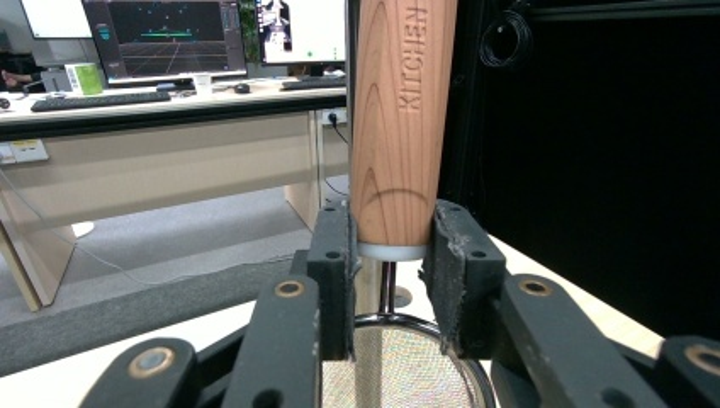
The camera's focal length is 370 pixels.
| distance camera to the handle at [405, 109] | 0.09 metres |
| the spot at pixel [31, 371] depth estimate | 0.40 metres |
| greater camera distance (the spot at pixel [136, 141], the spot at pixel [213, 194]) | the spot at pixel [213, 194] |
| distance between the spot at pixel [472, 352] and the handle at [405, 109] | 0.06 metres |
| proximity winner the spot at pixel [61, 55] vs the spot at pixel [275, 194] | the spot at pixel [275, 194] |
